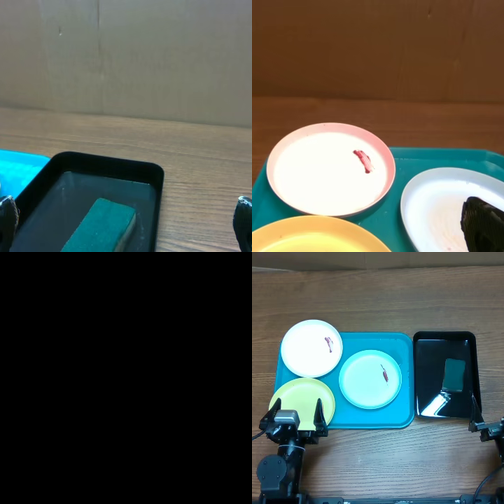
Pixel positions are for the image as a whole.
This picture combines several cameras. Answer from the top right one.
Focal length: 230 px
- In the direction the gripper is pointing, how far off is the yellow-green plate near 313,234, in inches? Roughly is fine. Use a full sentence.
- Ignoring sideways offset, the yellow-green plate near 313,234 is ahead of the fingertips along the tool axis by 4 in.
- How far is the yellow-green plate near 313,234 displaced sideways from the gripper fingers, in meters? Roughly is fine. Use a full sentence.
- The left-right offset of the yellow-green plate near 313,234 with respect to the end effector is 0.04 m to the left.
